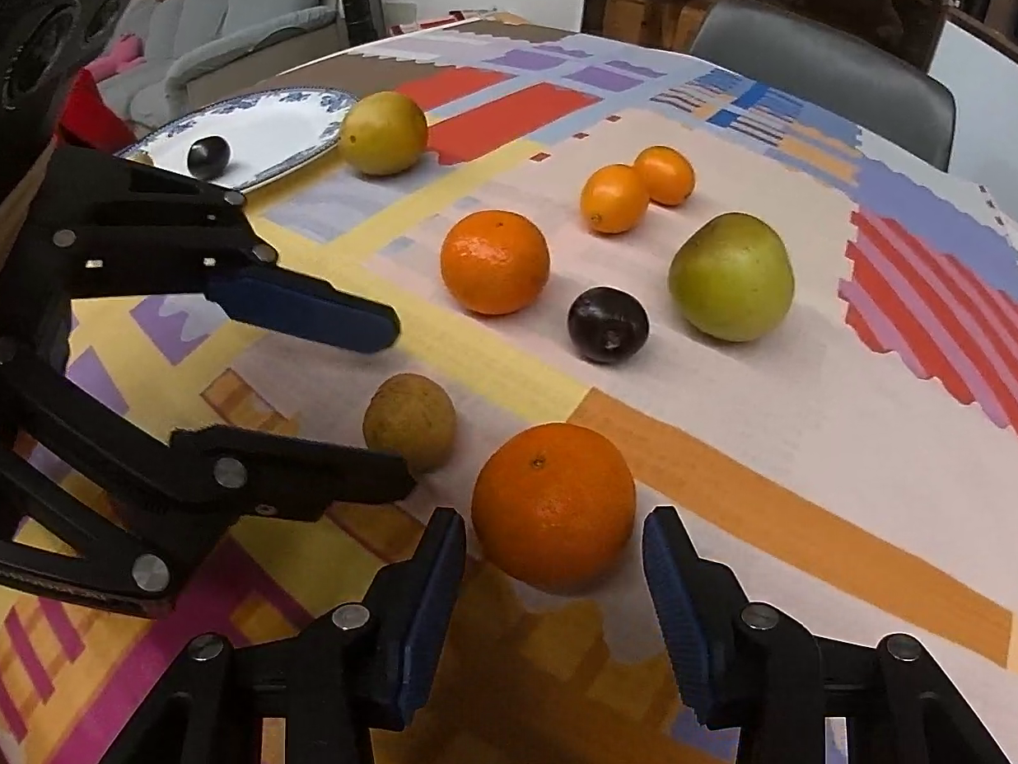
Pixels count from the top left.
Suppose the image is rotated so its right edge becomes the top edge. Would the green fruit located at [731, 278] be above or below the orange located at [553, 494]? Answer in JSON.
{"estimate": "above"}
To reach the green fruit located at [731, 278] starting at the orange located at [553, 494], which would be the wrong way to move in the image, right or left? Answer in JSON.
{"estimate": "left"}
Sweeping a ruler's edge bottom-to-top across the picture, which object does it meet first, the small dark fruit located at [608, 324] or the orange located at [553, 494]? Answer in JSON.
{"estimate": "the orange"}
